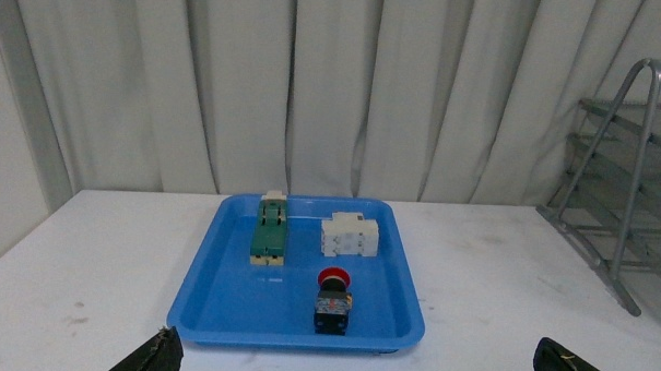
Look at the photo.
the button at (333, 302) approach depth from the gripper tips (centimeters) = 29.1
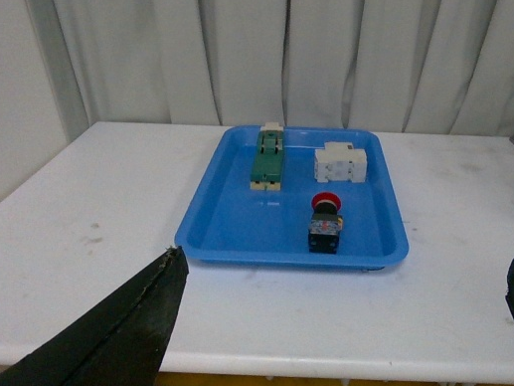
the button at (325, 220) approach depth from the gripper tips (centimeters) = 29.8
